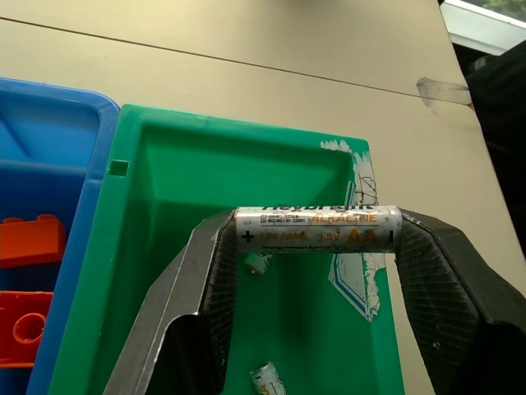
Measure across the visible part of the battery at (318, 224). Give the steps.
Real span ≈ 1.3 cm
Edges: (318, 206), (318, 251)
Span in pixels = 251 - 206 = 45 px
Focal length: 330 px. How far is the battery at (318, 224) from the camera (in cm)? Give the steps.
Depth = focal length × real span / span in pixels = 330 × 1.3 / 45 = 9.5 cm
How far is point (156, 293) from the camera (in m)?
0.063
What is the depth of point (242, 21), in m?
0.308
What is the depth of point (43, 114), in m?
0.149
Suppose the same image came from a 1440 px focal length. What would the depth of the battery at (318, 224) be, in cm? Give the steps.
Depth = focal length × real span / span in pixels = 1440 × 1.3 / 45 = 41.6 cm
